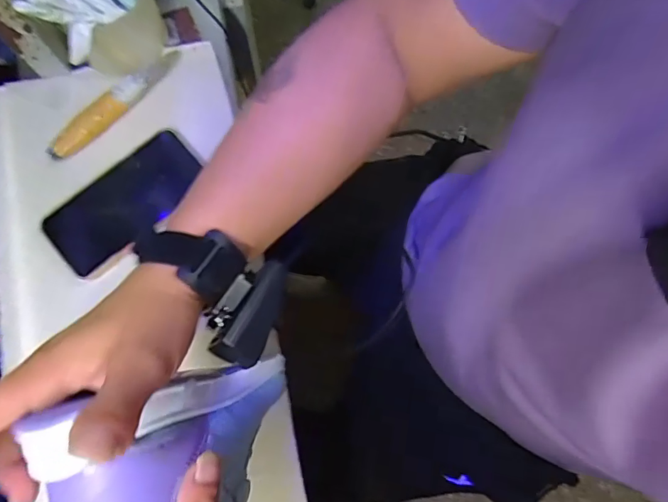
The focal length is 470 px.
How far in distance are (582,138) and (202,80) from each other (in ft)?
1.326

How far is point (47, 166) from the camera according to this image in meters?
0.469

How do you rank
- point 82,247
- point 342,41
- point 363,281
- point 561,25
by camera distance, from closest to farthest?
point 561,25, point 342,41, point 82,247, point 363,281

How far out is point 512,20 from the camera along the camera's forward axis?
26.1 cm

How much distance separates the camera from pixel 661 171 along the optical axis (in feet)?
0.713

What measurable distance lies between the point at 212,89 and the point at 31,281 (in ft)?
0.894

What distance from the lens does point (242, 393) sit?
0.316 meters

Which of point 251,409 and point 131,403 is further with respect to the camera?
point 251,409

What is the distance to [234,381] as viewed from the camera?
313mm

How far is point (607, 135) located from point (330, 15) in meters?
0.185

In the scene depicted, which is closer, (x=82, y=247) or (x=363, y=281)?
(x=82, y=247)

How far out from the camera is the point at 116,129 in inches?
19.17

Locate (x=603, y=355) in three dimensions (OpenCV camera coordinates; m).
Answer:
(0.144, 0.056, 0.261)

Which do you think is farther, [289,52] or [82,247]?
[82,247]

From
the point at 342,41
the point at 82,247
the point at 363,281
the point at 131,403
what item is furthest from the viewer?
the point at 363,281

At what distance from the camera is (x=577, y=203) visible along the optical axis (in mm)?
261

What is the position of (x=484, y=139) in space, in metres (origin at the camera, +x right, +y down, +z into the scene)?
(0.223, -0.166, 0.721)

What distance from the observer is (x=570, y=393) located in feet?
0.967

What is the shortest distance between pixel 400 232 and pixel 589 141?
0.370 meters

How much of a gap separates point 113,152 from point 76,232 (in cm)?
9.1

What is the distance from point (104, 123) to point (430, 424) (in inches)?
21.05

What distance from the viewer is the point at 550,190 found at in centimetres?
27.5

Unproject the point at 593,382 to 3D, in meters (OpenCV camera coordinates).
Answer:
(0.145, 0.074, 0.274)
